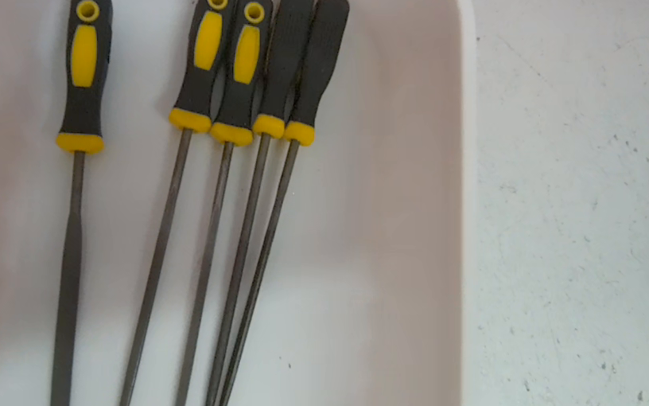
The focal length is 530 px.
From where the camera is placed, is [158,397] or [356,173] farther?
[356,173]

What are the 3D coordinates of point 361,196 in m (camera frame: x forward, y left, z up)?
(0.230, -0.015, 0.003)

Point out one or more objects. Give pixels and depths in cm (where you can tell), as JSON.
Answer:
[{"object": "storage box", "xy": [458, 197], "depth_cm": 18.0}, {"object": "tray", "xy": [413, 228]}]

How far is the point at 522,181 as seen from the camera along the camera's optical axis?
254mm

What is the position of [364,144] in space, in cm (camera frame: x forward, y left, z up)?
(23.3, -1.6, 2.4)

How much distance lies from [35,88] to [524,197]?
215 mm

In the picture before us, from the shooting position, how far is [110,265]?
20.2 centimetres

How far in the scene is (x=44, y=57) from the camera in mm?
203

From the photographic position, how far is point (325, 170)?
0.229 metres

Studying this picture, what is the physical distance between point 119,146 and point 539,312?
0.191m

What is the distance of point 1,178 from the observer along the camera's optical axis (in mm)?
189

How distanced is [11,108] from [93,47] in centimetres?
3.9

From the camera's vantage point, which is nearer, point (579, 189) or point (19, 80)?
point (19, 80)

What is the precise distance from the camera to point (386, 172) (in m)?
0.230

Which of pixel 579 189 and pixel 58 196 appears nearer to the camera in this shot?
pixel 58 196

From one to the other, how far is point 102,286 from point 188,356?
4.2 cm

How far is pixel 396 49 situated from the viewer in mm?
226

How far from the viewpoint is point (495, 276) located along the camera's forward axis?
24.4 centimetres
